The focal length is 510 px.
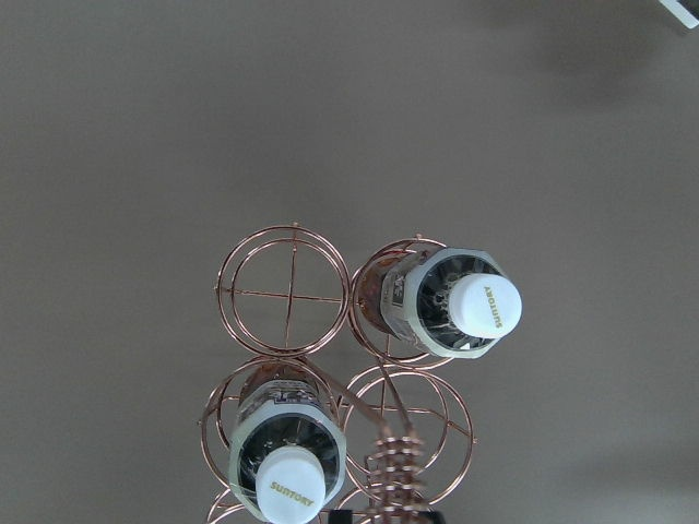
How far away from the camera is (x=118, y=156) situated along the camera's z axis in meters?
0.526

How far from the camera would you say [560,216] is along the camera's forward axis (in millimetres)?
525

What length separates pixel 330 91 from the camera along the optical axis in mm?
520

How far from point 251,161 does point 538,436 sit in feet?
1.376

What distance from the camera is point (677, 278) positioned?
1.732ft

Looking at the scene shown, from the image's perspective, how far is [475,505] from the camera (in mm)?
546

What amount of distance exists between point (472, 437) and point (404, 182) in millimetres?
278

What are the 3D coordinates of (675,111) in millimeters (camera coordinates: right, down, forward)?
(332, -157, 517)

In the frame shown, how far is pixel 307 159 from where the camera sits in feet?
1.722

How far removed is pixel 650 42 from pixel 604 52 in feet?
0.156

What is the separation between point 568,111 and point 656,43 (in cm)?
11.2

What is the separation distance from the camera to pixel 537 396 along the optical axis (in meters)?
0.538

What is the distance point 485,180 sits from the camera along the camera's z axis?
1.719 ft

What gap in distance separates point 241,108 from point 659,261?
1.509 feet

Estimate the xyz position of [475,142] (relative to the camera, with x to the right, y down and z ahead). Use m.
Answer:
(0.129, -0.126, 0.522)

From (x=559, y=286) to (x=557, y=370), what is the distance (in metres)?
0.089

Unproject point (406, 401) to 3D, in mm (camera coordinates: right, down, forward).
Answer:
(60, 145, 540)

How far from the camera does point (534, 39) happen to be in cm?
51.4
